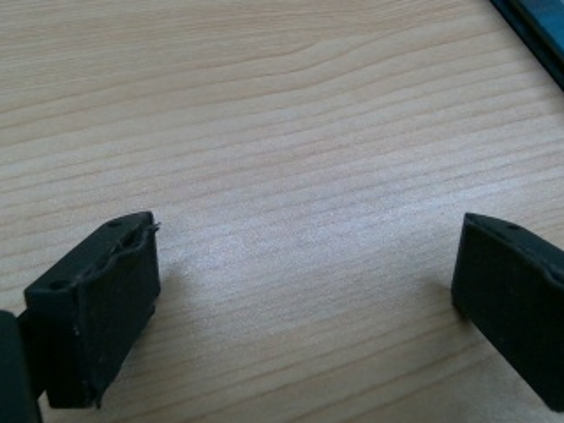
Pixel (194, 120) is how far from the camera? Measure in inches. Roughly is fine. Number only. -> 5
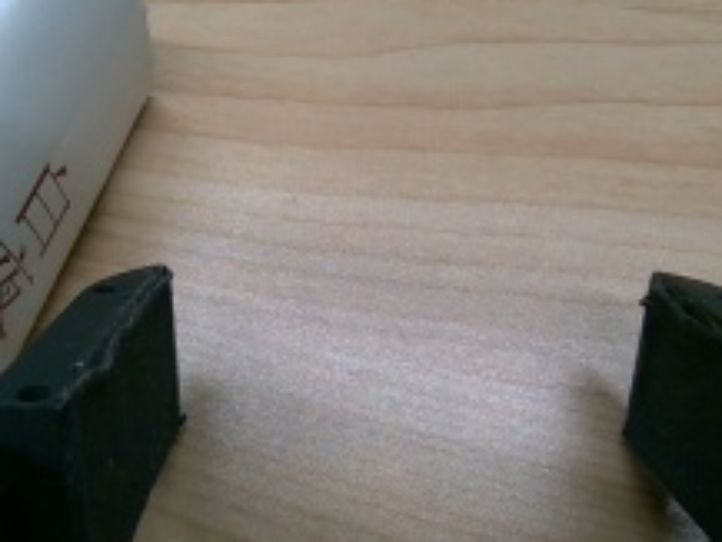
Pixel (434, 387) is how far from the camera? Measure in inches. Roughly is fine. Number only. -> 4
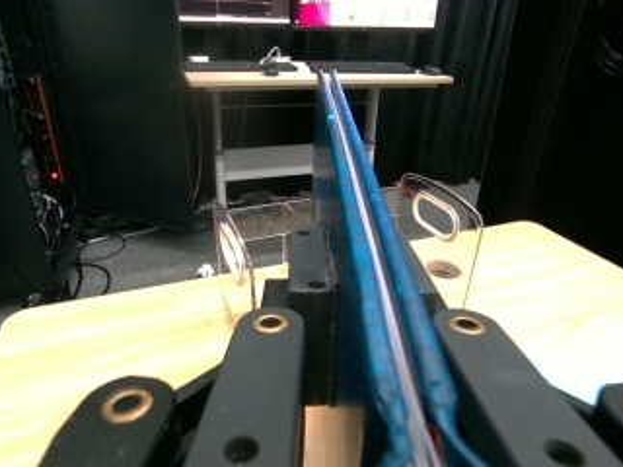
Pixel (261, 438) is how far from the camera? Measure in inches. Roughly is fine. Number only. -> 2
